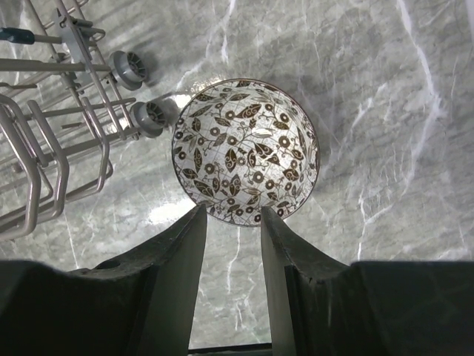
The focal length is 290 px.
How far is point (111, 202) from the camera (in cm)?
34.4
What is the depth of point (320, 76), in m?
0.245
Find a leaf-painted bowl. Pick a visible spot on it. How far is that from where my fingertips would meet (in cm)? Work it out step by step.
Where the fingertips would meet: at (232, 212), depth ≈ 14.9 cm
Leaf-painted bowl: at (246, 146), depth ≈ 27.1 cm
Ahead = object depth − fingertip depth = 27.1 − 14.9 = 12.2 cm
Right of the fingertips ≈ 0.9 cm
Down from the fingertips ≈ -4.6 cm
Straight-line distance = √(ahead² + right² + down²) = √(12.2² + 0.9² + (-4.6)²) = 13.1 cm
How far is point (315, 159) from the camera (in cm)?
21.2
